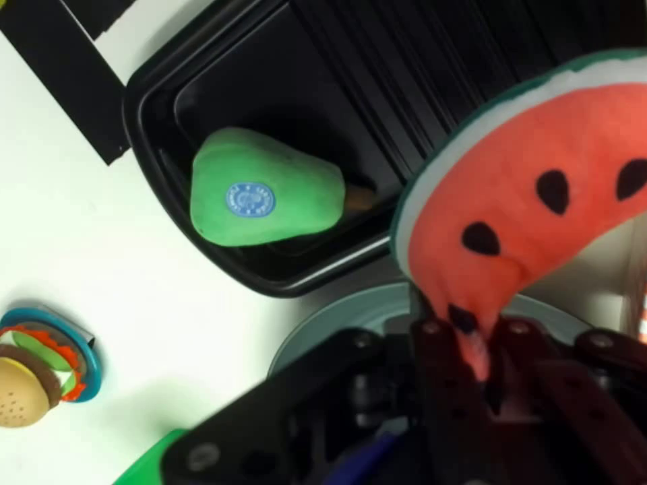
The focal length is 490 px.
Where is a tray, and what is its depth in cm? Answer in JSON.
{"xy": [316, 87], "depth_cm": 26.9}
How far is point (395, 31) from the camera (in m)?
0.25
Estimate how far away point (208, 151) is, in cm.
23.9
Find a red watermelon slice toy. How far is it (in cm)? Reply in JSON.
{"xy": [567, 175], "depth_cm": 11.7}
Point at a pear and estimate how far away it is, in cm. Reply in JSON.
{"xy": [263, 188], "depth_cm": 23.1}
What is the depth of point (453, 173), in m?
0.13
